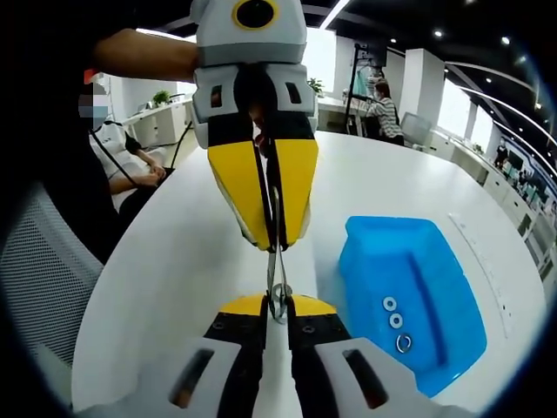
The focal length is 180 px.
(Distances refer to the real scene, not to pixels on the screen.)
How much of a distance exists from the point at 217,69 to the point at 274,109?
5.9cm

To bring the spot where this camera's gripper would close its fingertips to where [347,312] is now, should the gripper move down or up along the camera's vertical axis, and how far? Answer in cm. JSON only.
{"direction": "down", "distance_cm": 2.7}

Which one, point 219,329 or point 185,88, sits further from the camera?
point 185,88

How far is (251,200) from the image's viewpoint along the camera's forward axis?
72mm

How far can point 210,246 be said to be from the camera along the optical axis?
19.4 centimetres

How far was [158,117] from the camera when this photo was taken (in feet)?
7.799

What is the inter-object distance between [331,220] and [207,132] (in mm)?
192

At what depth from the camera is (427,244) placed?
161mm

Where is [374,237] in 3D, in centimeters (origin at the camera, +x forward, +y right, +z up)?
(17.1, 9.8, -2.5)

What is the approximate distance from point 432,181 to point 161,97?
3.921 m

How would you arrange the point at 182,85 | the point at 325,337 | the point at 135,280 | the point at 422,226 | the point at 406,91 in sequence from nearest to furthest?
the point at 325,337
the point at 135,280
the point at 422,226
the point at 406,91
the point at 182,85

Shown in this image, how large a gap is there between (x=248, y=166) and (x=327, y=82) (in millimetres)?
4367

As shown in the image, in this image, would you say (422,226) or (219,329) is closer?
(219,329)

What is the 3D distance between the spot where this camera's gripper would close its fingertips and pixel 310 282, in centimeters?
4.8

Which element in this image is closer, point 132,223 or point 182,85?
point 132,223

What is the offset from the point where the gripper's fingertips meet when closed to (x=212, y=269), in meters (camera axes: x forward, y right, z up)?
(0.045, -0.070, 0.005)

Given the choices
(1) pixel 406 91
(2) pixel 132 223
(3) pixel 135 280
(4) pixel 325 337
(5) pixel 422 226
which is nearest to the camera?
(4) pixel 325 337

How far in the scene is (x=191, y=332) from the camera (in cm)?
11.8

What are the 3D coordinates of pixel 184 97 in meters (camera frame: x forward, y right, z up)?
(3.264, -2.188, 2.677)

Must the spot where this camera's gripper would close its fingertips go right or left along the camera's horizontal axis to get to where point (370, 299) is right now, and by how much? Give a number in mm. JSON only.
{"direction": "right", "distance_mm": 59}

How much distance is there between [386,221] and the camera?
161mm

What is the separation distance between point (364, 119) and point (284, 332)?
2.355 m

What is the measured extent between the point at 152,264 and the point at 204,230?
0.078 metres

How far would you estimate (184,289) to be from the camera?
14.9 centimetres

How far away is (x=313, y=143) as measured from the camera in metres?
0.082

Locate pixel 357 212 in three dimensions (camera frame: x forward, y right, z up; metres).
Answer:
(0.252, 0.114, 0.001)

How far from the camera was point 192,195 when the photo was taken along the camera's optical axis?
268 millimetres
